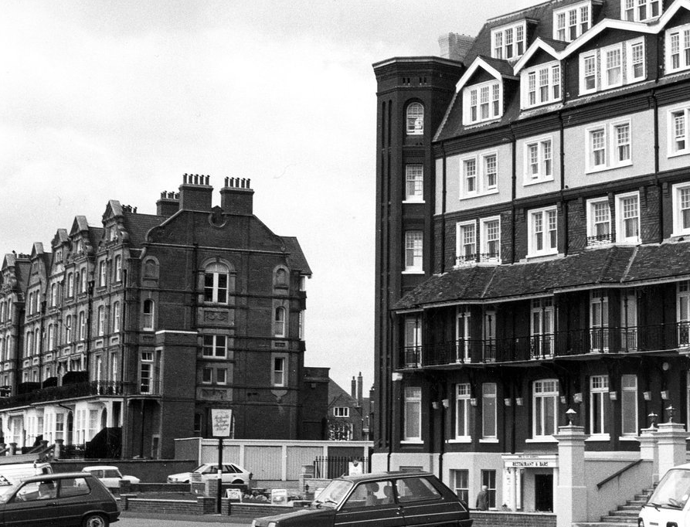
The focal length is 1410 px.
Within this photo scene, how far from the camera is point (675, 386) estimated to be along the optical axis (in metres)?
47.1

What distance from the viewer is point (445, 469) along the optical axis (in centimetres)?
5504

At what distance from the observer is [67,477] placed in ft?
110

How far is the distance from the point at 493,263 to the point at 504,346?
3.84 m

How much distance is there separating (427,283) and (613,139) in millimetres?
9908

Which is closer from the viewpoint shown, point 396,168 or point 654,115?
point 654,115

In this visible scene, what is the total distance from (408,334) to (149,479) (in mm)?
21133

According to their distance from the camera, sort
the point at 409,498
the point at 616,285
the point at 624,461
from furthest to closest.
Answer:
1. the point at 616,285
2. the point at 624,461
3. the point at 409,498

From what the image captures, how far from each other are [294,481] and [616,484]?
3731 cm

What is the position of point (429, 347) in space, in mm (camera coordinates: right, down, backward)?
(3318, 3301, -55485)

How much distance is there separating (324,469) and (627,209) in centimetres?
2594

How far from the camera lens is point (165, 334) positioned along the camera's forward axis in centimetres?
7944

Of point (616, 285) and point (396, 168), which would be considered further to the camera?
point (396, 168)

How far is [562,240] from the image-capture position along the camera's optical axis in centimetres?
5280

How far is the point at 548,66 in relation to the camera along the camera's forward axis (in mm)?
54230

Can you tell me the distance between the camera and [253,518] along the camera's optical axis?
1698 inches

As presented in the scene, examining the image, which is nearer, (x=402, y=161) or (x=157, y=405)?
(x=402, y=161)

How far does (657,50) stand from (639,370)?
11445mm

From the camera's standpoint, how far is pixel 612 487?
37780 millimetres

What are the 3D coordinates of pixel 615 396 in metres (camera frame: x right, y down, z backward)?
(9.36, 4.61, -48.74)

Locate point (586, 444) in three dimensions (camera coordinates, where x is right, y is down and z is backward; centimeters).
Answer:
(846, 633, -4928)

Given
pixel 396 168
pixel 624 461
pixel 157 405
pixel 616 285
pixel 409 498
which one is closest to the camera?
pixel 409 498

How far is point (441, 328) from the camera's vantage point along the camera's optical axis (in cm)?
5540
